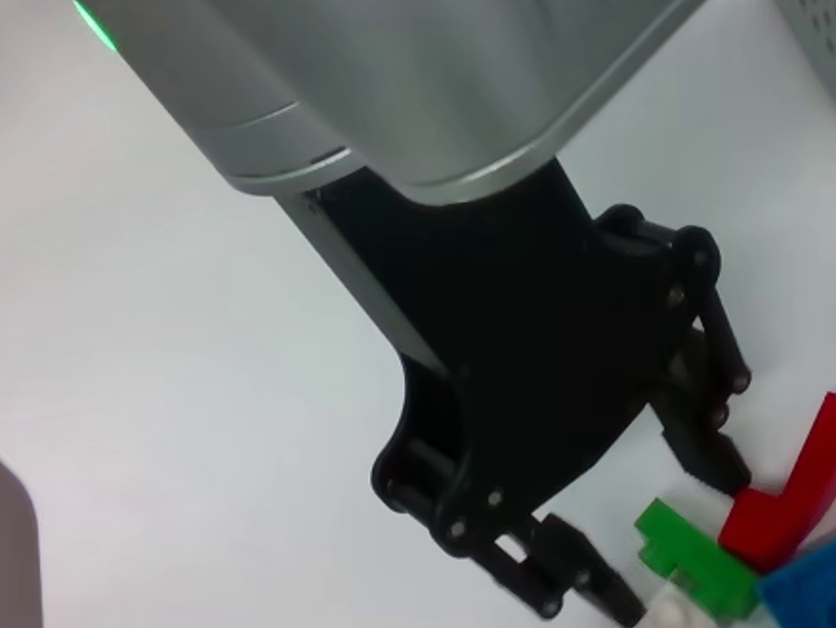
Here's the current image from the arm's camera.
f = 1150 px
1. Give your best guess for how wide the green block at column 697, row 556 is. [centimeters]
About 1.4 centimeters.
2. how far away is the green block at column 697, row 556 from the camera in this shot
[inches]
About 11.0 inches.
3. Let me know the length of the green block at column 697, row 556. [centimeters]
About 3.4 centimeters.
